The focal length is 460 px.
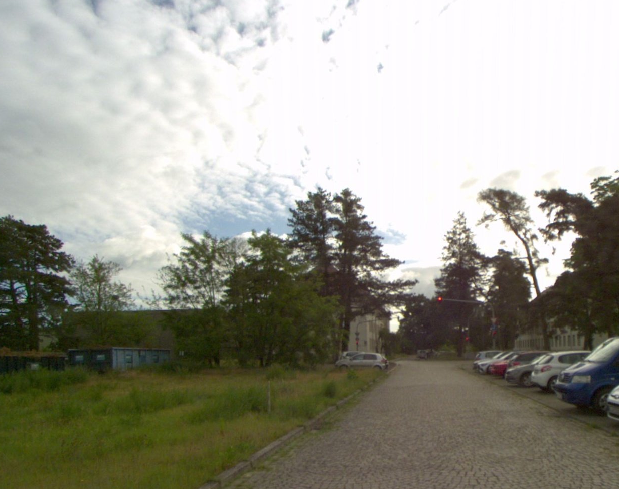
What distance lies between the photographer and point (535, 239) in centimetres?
4896

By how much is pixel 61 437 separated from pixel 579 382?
10.8m

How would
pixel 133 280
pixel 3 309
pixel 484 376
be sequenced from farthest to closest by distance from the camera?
pixel 133 280
pixel 3 309
pixel 484 376

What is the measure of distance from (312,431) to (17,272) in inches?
2433

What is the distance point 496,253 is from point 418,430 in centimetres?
6732

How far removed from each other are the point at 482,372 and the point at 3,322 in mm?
53275

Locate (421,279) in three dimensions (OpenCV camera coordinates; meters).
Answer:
(13.62, 3.87, 54.56)

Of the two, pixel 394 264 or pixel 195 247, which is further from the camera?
pixel 394 264

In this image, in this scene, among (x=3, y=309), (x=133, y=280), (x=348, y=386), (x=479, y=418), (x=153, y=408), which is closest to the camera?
(x=479, y=418)

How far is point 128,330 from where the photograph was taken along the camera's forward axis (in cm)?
6423

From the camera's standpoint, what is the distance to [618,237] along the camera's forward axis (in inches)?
1148

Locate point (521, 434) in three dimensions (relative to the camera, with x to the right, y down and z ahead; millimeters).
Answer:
(3955, 3452, 7464)

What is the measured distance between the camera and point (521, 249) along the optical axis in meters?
49.8

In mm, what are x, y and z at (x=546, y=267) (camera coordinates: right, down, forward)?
(26298, 1833, 47403)

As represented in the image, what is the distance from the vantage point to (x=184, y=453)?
7.75 meters

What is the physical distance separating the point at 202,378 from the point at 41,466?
20.0m

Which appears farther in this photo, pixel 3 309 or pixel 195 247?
pixel 3 309

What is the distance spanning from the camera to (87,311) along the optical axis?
60490mm

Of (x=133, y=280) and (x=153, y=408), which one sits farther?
(x=133, y=280)

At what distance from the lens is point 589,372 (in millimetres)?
9123

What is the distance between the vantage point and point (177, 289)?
1325 inches

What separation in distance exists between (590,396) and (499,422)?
7.50 ft

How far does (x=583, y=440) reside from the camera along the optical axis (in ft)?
22.4
